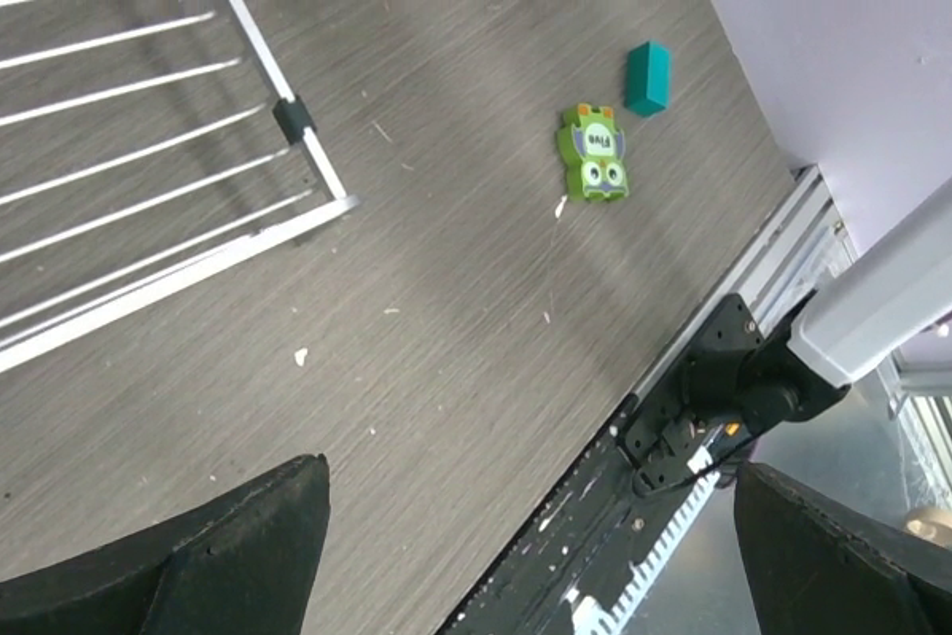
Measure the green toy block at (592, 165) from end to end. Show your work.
True span ≈ 7.3 cm
Edges: (587, 103), (595, 200)
Span in the image = sqrt((595 - 587)^2 + (200 - 103)^2) = 97 px
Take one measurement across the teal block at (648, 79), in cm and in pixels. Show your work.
True span ≈ 5.8 cm
Edges: (646, 117), (650, 42)
Span in the image = sqrt((650 - 646)^2 + (117 - 42)^2) = 75 px
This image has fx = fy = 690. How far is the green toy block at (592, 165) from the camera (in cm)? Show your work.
Distance from the camera = focal length * true span / span in the image = 690 * 7.3 / 97 = 51.9 cm
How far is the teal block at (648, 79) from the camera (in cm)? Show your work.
Distance from the camera = focal length * true span / span in the image = 690 * 5.8 / 75 = 53.4 cm
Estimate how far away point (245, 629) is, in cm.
10.8
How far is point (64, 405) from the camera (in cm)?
33.4
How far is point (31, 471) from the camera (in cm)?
32.5
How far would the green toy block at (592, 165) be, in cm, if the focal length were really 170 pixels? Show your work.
Distance from the camera = focal length * true span / span in the image = 170 * 7.3 / 97 = 12.8 cm
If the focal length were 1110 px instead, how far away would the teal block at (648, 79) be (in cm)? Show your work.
Distance from the camera = focal length * true span / span in the image = 1110 * 5.8 / 75 = 85.8 cm
